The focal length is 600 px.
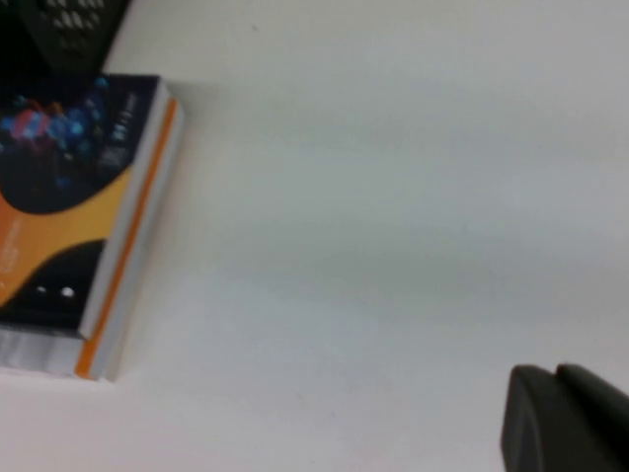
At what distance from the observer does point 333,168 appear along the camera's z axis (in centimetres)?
40.4

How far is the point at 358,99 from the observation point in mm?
435

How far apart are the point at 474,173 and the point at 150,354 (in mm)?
232

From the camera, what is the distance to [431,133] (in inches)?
16.27

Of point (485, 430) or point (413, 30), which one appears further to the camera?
point (413, 30)

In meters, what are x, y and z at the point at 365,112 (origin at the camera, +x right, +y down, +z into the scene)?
(0.036, -0.088, 0.428)

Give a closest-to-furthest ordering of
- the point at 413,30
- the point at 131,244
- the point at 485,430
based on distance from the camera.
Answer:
the point at 485,430, the point at 131,244, the point at 413,30

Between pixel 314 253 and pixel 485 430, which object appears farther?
pixel 314 253

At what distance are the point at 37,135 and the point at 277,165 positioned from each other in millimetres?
150

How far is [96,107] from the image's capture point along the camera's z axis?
1.243 ft

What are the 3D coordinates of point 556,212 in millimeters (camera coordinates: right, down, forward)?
(149, -14, 374)

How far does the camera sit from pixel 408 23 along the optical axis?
47.1 cm

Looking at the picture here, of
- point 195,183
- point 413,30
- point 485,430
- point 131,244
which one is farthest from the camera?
point 413,30

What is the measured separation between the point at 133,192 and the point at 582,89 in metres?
0.311

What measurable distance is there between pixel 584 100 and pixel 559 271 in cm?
13.9

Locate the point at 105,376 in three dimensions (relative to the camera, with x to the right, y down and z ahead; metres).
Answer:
(-0.115, 0.077, 0.329)

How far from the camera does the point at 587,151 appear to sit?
396 millimetres

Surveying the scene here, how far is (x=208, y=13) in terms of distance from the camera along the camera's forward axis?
49.4 centimetres

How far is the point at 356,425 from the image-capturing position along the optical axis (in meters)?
0.314

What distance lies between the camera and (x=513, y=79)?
17.06 inches

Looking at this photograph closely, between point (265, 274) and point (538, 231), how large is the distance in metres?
0.169

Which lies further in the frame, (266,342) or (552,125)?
(552,125)

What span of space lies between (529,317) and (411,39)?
0.777 ft
